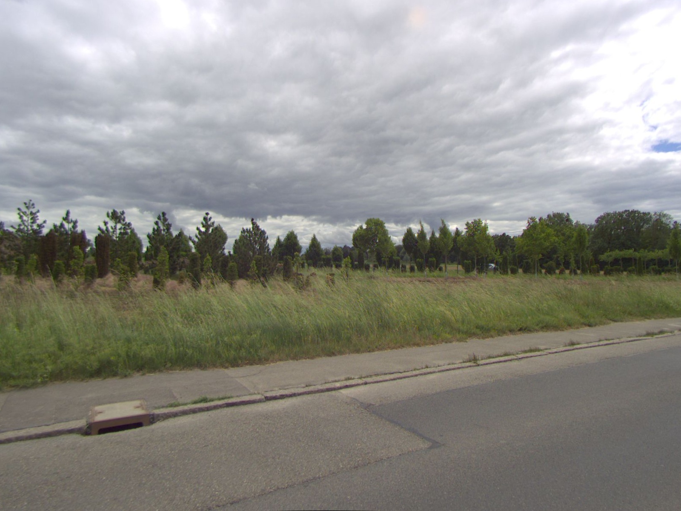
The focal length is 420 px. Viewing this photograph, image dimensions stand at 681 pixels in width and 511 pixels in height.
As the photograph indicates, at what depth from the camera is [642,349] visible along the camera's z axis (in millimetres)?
7804

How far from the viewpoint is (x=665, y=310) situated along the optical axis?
13.4 metres

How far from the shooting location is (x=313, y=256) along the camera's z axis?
2183 inches

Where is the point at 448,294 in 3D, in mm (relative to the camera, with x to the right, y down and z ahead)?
(2719, 939, 10636)

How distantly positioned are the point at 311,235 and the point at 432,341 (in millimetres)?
48843

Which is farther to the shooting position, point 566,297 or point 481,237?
point 481,237

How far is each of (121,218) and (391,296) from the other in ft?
80.1

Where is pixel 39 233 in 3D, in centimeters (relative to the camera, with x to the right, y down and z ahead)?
(-1727, -120, 2351)

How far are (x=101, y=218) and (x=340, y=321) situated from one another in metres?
24.9

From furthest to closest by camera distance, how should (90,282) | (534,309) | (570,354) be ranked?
(90,282), (534,309), (570,354)

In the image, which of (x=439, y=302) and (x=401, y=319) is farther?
(x=439, y=302)

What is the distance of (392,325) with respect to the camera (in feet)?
27.3

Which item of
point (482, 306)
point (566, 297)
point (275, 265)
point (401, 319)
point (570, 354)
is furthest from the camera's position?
point (275, 265)

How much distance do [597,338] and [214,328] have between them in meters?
7.54

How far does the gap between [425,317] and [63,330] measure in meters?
6.51

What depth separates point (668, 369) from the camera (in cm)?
627

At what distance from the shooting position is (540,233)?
121 feet

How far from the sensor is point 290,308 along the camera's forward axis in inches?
312

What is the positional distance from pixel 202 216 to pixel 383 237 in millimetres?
14959

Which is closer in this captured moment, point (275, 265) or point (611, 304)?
point (611, 304)

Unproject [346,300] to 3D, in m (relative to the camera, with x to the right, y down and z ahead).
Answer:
(0.13, 0.94, 9.18)

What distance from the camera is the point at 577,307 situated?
12.0 m

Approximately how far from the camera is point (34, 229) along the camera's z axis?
2706cm
